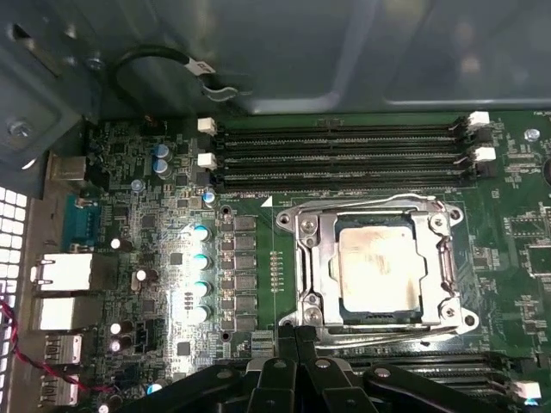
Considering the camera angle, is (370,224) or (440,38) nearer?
(440,38)

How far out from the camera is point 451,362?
17.1 cm

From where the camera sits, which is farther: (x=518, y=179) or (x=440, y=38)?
(x=518, y=179)

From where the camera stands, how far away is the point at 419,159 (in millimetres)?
192

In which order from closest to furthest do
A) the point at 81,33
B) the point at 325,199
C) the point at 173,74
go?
the point at 81,33 → the point at 173,74 → the point at 325,199

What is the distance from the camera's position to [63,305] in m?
0.15

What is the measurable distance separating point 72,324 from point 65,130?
0.283 feet

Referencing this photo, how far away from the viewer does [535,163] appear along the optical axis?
0.637ft

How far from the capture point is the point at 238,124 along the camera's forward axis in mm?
199

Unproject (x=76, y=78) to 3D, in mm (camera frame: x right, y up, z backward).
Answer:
(-84, 56, -143)

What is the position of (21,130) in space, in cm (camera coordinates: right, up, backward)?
(-9.4, 3.0, -12.7)

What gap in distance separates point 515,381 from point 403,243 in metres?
0.08

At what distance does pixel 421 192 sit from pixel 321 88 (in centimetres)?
8.0

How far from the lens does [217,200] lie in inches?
7.49

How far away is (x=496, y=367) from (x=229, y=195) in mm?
161

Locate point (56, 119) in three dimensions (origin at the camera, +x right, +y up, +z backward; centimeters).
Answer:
(-8.9, 3.7, -13.8)

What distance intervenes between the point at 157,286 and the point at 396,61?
0.538ft

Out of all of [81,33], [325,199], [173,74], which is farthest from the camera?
[325,199]

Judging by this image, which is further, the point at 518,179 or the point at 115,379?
the point at 518,179

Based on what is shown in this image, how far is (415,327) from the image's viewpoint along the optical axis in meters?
0.17

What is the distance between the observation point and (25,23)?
4.49 inches

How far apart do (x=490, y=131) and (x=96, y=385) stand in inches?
9.53

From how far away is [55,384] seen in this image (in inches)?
6.17
